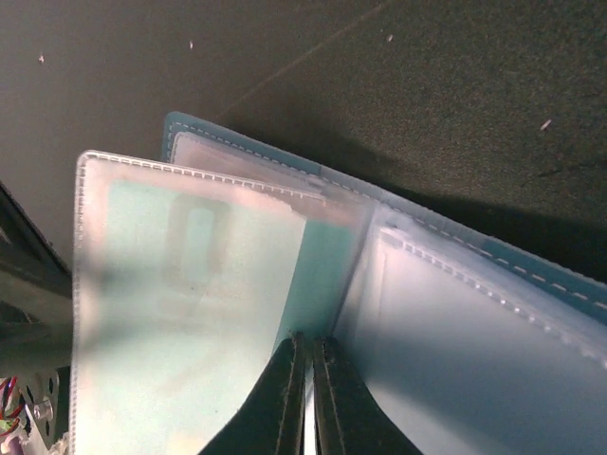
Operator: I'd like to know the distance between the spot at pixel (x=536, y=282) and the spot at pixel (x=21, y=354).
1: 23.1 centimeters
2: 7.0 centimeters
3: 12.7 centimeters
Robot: 3: 12.7 centimeters
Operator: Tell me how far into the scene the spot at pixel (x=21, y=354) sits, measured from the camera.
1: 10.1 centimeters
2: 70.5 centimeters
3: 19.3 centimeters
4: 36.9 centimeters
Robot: 1: 10.1 centimeters
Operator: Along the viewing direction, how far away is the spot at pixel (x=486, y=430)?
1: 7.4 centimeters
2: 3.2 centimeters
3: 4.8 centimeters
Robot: 1: 7.4 centimeters
